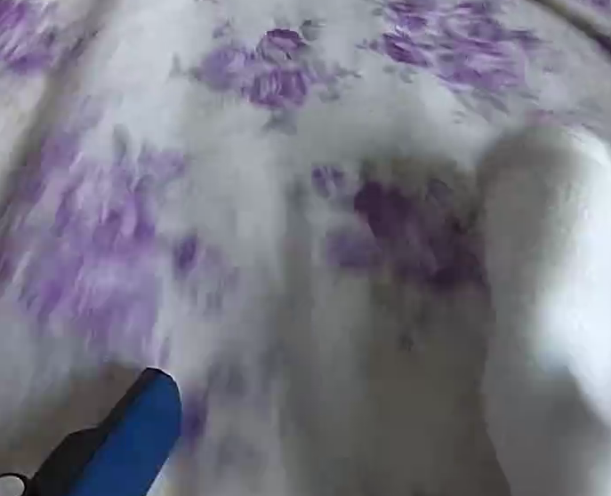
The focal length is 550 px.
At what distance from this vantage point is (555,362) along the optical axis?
0.339ft

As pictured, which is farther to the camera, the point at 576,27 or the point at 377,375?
the point at 576,27

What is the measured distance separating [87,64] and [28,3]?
4.7 centimetres

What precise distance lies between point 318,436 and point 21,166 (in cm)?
10.6

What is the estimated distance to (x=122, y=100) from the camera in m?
0.155

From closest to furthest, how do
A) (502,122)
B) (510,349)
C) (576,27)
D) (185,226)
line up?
(510,349)
(185,226)
(502,122)
(576,27)

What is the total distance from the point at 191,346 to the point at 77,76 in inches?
3.72

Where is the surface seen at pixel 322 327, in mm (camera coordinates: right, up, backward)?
(4, -19, -132)

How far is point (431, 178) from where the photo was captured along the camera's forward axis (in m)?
0.161

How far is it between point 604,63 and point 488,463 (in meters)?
0.174

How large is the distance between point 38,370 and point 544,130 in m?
0.135

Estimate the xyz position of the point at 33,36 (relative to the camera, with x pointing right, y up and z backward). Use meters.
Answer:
(-0.098, 0.070, -0.163)

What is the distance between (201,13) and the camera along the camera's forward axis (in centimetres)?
18.8

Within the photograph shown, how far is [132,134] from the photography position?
149 mm

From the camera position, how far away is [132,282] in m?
0.127

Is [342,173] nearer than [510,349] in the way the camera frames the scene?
No

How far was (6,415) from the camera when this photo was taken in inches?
3.98

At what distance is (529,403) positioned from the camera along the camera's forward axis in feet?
0.336

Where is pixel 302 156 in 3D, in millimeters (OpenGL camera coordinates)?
(-1, 27, -160)

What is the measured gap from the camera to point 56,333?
11.4 cm

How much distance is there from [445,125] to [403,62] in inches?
1.27

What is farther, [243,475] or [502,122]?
[502,122]

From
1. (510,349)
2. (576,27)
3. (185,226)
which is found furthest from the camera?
(576,27)
